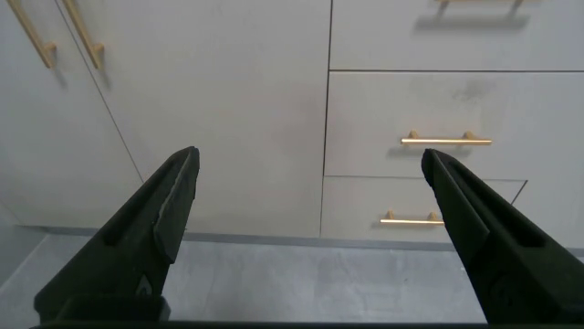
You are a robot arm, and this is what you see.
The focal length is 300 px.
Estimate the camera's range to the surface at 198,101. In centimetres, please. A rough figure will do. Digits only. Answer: 50
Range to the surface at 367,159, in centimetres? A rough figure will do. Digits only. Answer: 55
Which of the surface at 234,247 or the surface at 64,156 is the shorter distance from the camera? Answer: surface at 64,156
